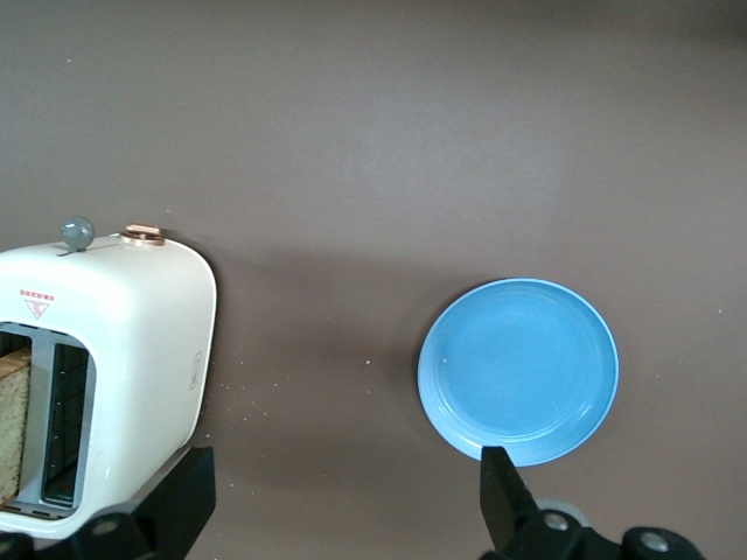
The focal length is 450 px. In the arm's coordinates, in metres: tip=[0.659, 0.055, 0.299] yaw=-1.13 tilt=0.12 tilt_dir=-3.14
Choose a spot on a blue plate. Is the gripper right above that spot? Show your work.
Blue plate: pixel (517, 368)
Where the gripper would land: (382, 287)
Error right in the picture ≈ 0.140 m
Error up in the picture ≈ -0.086 m
Picture right, in the arm's axes = (cos(yaw), sin(yaw)) = (cos(-1.13), sin(-1.13)) = (0.427, -0.904)
Picture up, in the arm's axes = (-sin(yaw), cos(yaw)) = (0.904, 0.427)
Move = error right * picture right + error up * picture up = 0.140 * (0.427, -0.904) + (-0.086) * (0.904, 0.427) = (-0.018, -0.163) m
Target = tip + move = (0.659, 0.055) + (-0.018, -0.163) = (0.641, -0.108) m
Distance to move = sqrt((-0.018)^2 + (-0.163)^2) = 0.164 m
Lined up (within 0.02 m)? 0.164 >= 0.02, so no
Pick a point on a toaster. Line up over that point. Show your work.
Toaster: pixel (112, 315)
Where the gripper would land: (382, 287)
Error right in the picture ≈ -0.180 m
Error up in the picture ≈ 0.015 m (as if seen from straight overhead; perspective puts the point's pixel below the landing spot)
Picture right, in the arm's axes = (cos(yaw), sin(yaw)) = (cos(-1.13), sin(-1.13)) = (0.427, -0.904)
Picture up, in the arm's axes = (-sin(yaw), cos(yaw)) = (0.904, 0.427)
Move = error right * picture right + error up * picture up = -0.180 * (0.427, -0.904) + 0.015 * (0.904, 0.427) = (-0.063, 0.169) m
Target = tip + move = (0.659, 0.055) + (-0.063, 0.169) = (0.596, 0.224) m
Distance to move = sqrt((-0.063)^2 + 0.169^2) = 0.180 m
Lined up before the move (within 0.02 m)? 0.180 >= 0.02, so no
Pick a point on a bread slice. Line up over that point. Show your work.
Bread slice: pixel (14, 364)
Where the gripper would land: (382, 287)
Error right in the picture ≈ -0.255 m
Error up in the picture ≈ -0.019 m
Picture right, in the arm's axes = (cos(yaw), sin(yaw)) = (cos(-1.13), sin(-1.13)) = (0.427, -0.904)
Picture up, in the arm's axes = (-sin(yaw), cos(yaw)) = (0.904, 0.427)
Move = error right * picture right + error up * picture up = -0.255 * (0.427, -0.904) + (-0.019) * (0.904, 0.427) = (-0.126, 0.222) m
Target = tip + move = (0.659, 0.055) + (-0.126, 0.222) = (0.533, 0.277) m
Distance to move = sqrt((-0.126)^2 + 0.222^2) = 0.255 m
Lined up before the move (within 0.02 m)? 0.255 >= 0.02, so no
